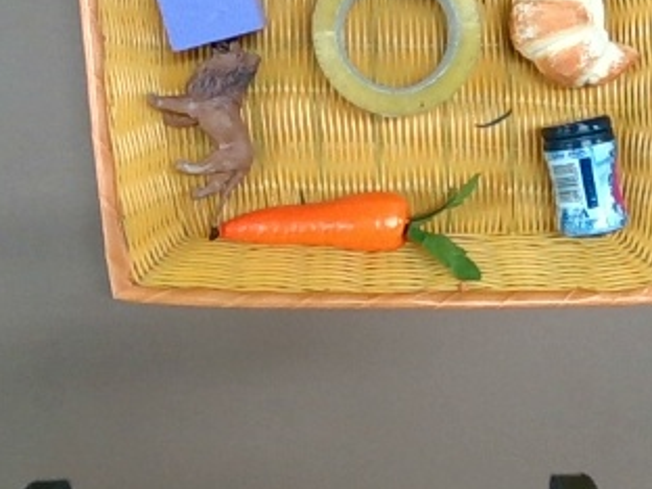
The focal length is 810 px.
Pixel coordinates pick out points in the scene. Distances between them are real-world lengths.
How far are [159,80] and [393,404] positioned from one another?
291 mm

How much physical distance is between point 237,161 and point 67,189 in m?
0.131

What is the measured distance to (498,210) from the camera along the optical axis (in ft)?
1.911

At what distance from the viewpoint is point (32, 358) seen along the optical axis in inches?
24.52

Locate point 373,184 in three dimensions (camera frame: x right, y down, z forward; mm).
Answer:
(35, -44, 585)

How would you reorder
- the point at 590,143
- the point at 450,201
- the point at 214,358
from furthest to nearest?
1. the point at 214,358
2. the point at 450,201
3. the point at 590,143

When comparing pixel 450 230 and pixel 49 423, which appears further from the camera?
pixel 49 423

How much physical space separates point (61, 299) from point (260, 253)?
0.158 meters

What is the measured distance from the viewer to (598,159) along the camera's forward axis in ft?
1.742

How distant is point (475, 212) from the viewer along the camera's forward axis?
58.3 centimetres

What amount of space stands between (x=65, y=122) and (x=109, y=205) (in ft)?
0.313

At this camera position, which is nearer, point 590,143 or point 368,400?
point 590,143

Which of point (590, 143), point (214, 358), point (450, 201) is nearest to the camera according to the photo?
point (590, 143)

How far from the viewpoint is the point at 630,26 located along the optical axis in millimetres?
536

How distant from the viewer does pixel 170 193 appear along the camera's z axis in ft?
1.916

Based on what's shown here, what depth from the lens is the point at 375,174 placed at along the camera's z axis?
0.584 metres

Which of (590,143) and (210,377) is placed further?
(210,377)

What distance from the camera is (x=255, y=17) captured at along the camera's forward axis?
19.69 inches

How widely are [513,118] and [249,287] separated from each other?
8.71 inches

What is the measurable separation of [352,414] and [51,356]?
0.229m

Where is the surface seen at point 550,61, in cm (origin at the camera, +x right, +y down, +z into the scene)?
(14.9, -12.2, 52.4)

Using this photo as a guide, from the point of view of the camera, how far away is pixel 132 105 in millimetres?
550

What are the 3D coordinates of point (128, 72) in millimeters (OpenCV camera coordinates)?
(-133, -117, 547)
